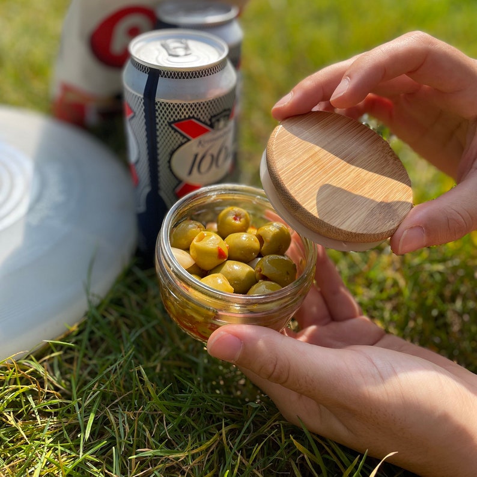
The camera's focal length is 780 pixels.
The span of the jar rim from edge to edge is 8 centimetres.
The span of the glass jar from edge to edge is 8 centimetres.
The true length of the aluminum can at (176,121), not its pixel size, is 13 centimetres.
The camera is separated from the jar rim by 36 centimetres.
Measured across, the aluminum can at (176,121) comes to 6 centimetres.
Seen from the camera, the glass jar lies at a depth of 36 centimetres.
